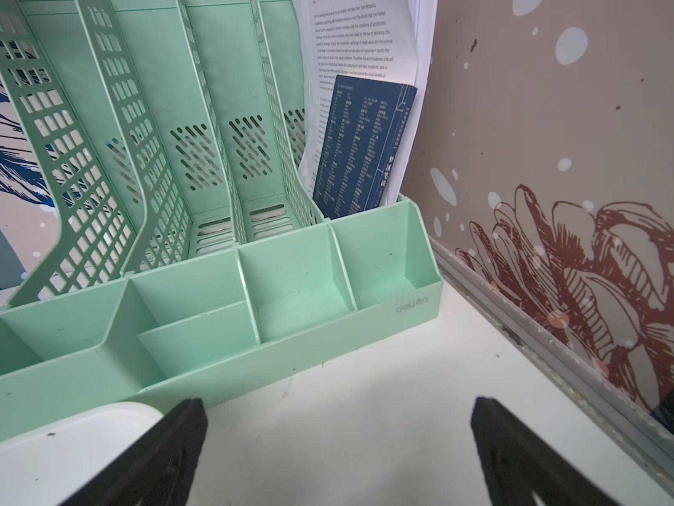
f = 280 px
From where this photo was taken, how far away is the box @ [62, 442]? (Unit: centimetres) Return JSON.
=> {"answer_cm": 19.9}
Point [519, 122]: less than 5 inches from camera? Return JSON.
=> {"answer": false}
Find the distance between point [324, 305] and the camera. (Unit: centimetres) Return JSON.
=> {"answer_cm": 27.3}
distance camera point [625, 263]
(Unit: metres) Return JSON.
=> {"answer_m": 0.210}
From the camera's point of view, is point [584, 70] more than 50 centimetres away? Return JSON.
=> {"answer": false}
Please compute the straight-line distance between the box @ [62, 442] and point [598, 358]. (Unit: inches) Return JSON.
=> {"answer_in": 16.4}
